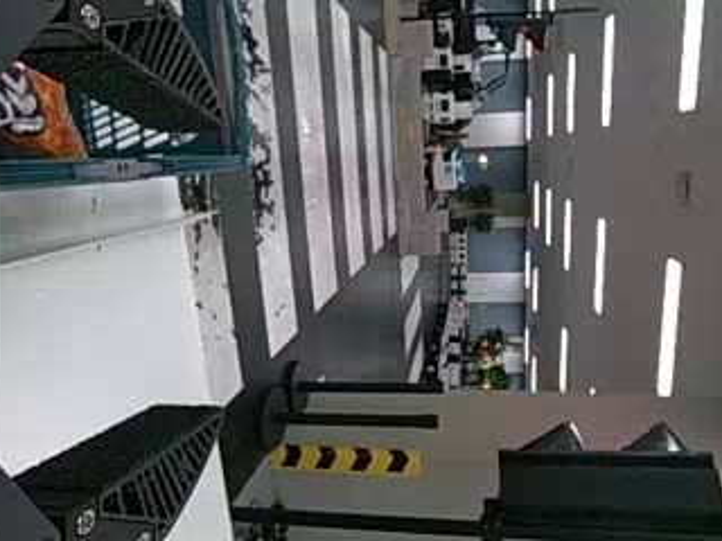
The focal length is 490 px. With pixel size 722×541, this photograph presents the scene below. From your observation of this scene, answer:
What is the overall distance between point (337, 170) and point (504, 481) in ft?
9.115

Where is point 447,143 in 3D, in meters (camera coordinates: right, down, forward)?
(1.756, -2.562, 9.682)

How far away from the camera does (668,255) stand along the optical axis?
3.854 m

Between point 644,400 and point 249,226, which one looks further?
point 644,400

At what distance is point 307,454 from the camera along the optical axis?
259.2 cm

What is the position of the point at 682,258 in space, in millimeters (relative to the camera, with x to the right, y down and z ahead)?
(2513, -98, 3590)

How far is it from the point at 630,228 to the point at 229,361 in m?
4.383

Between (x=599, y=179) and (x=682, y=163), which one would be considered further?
(x=599, y=179)

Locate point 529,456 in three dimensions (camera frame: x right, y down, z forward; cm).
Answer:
(58.6, 64.9, 165.4)

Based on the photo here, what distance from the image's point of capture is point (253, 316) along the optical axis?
2.485 m

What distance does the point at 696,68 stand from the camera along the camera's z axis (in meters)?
3.289

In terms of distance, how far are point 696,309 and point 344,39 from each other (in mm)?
3501

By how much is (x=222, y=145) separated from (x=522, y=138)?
14049 millimetres

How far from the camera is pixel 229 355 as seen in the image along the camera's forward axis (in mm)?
2239

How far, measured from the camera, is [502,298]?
14259 mm

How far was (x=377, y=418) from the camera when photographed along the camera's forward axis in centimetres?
245.7

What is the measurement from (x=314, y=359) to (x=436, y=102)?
21.723ft

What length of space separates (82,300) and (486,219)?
14077 millimetres

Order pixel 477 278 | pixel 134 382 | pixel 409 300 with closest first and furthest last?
pixel 134 382, pixel 409 300, pixel 477 278

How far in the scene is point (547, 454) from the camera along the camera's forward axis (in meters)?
1.643

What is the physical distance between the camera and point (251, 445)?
243.7 cm

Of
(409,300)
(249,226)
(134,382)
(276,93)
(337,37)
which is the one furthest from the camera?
(409,300)

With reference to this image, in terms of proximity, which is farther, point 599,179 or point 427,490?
point 599,179
